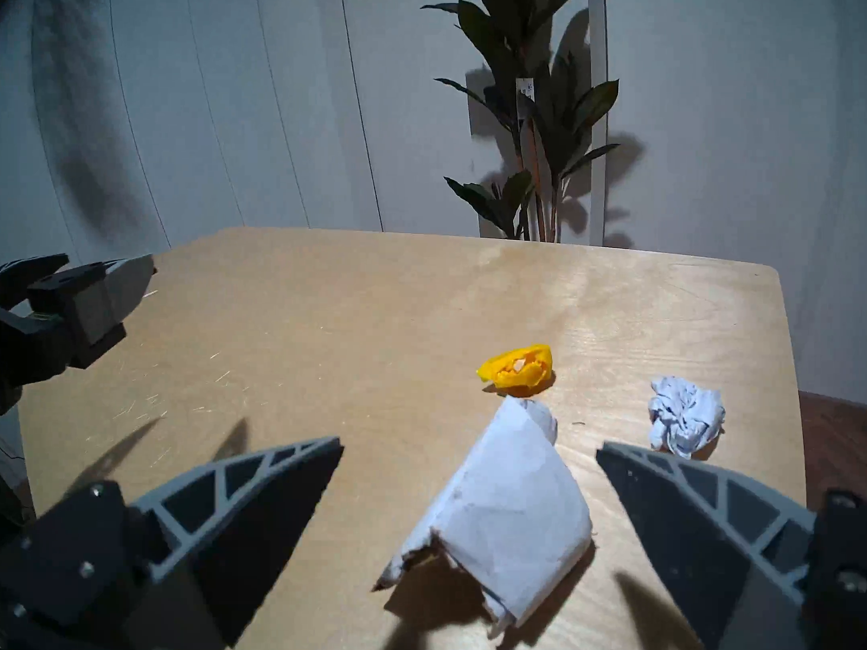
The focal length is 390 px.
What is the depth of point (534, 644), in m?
0.134
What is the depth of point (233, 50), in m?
1.673
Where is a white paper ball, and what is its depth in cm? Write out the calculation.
Position in the image: (685, 417)
Edges: (649, 412), (722, 424)
Apparent size = √((722 - 649)² + (424 - 412)²) = 74 px
True size ≈ 4.0 cm
Distance from the camera = focal length × true size / apparent size = 390 × 4.0 / 74 = 21.1 cm
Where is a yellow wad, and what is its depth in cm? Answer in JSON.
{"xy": [517, 372], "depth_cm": 25.5}
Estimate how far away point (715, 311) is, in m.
0.332
